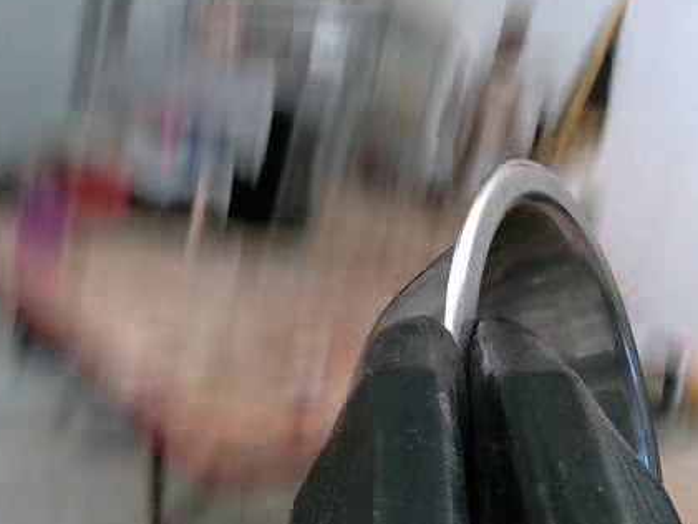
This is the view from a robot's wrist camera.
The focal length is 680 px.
Which is at less depth: the spot at pixel 242,327 or the spot at pixel 506,370?
the spot at pixel 506,370
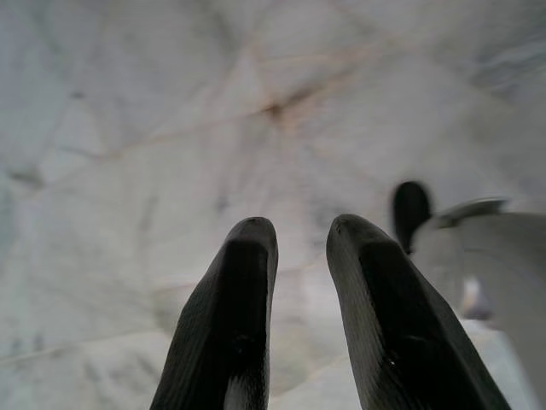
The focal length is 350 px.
Which is at less depth: the spot at pixel 154,297 or the spot at pixel 320,188?
the spot at pixel 320,188
